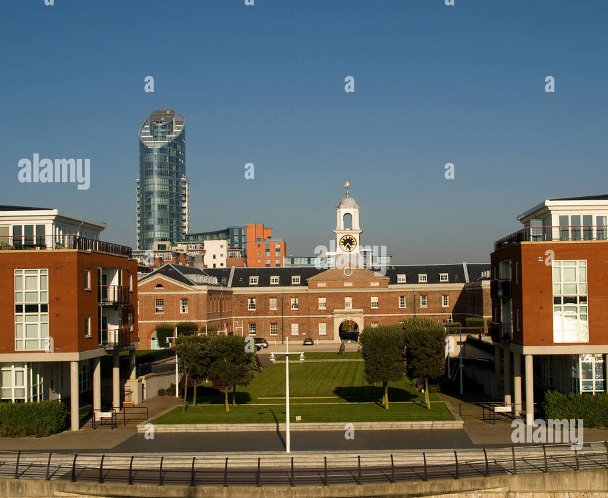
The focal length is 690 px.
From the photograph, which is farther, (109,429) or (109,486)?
(109,429)

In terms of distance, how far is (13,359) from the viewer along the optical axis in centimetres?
3243

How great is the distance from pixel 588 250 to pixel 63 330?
2430 cm

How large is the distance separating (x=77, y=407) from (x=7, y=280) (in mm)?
6729

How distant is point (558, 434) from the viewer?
92.0ft

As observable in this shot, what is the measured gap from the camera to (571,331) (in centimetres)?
3033

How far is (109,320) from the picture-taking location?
38227mm

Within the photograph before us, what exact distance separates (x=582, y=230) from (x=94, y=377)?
969 inches

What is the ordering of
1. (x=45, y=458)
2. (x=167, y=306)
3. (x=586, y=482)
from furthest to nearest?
(x=167, y=306) > (x=45, y=458) > (x=586, y=482)

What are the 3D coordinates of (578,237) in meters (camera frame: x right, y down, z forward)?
(12.78, -0.52, 31.58)

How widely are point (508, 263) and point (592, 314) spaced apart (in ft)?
18.8

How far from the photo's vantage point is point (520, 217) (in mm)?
38191

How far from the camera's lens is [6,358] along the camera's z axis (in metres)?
32.5

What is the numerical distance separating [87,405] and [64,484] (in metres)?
15.5

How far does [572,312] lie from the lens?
99.8ft

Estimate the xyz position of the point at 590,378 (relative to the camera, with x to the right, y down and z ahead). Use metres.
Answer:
(13.35, 6.00, 31.15)

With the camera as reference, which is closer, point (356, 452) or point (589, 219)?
point (356, 452)

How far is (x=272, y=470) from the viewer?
79.1 feet

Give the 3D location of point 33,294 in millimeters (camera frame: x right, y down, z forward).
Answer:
(-12498, 2152, 32909)

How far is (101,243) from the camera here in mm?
37093

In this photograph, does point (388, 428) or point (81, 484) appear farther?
point (388, 428)

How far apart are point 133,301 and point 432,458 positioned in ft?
72.8

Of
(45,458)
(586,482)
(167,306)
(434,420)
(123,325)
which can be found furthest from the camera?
(167,306)
